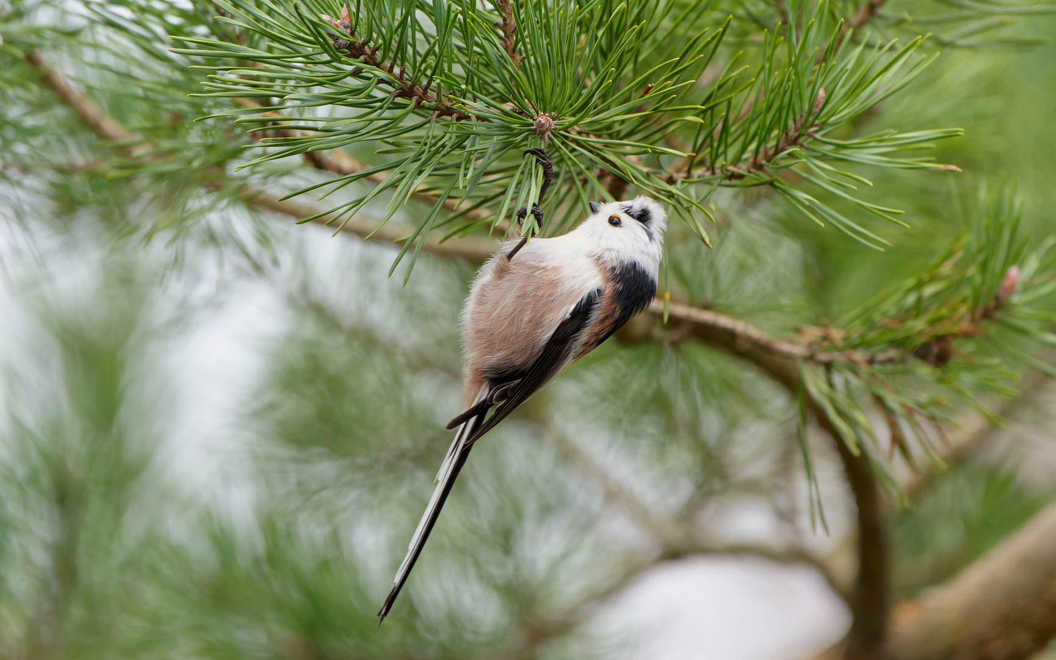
Question: Estimate the actual length of the bird. No need to be exact.
Answer: Estimated 14 centimeters.

Question: Checking: how far is the bird from my camera right now? No need to be exact.
Answer: It's roughly 26 centimeters from the lens.

